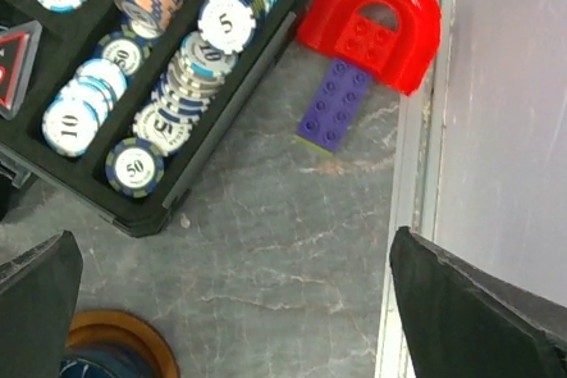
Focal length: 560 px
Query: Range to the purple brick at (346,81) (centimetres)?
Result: about 40.1cm
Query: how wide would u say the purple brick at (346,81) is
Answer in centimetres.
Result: about 3.2cm
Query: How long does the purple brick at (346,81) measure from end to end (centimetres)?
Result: about 6.3cm
